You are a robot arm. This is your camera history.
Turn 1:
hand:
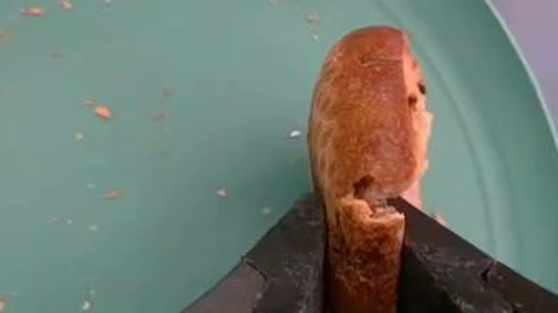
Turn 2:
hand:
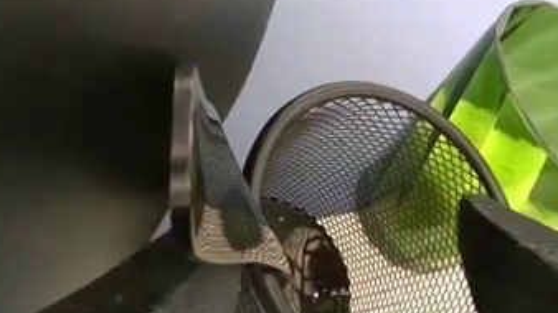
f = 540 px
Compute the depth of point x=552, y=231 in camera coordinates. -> 0.085 m
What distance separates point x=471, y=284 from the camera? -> 0.099 m
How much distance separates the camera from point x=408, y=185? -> 0.201 m
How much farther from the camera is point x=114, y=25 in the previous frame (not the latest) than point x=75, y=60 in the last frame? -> 0.108 m
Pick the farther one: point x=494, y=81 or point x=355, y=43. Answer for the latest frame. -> point x=355, y=43
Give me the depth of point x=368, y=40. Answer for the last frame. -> 0.332 m
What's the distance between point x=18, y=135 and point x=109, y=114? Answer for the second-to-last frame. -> 0.025 m
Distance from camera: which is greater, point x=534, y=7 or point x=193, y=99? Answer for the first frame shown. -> point x=534, y=7
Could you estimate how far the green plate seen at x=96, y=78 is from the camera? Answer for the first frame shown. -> 0.162 m
